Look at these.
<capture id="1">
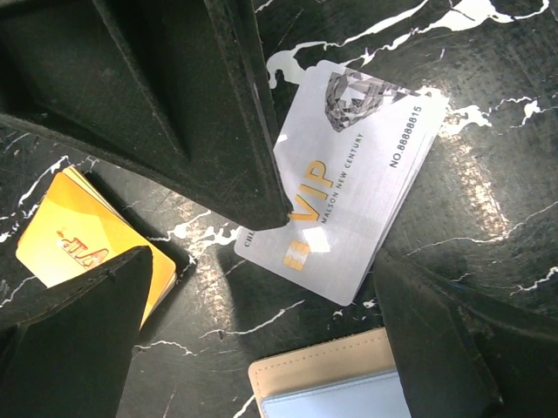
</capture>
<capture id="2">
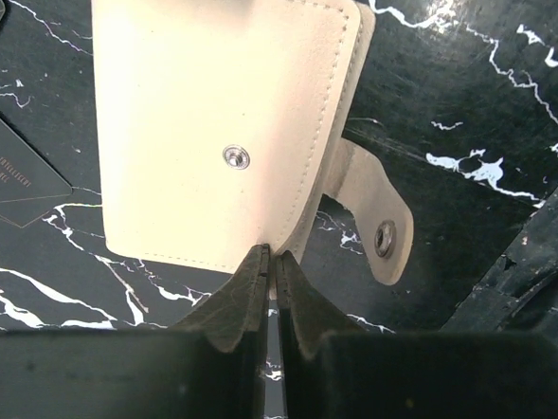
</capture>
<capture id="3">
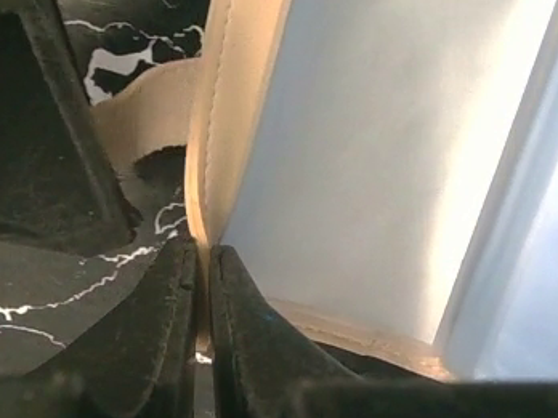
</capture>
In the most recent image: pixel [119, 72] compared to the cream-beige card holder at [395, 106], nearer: the cream-beige card holder at [395, 106]
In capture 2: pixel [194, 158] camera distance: 5 inches
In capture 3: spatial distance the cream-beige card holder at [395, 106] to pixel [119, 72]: 3 inches
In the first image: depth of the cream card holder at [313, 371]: 6 inches
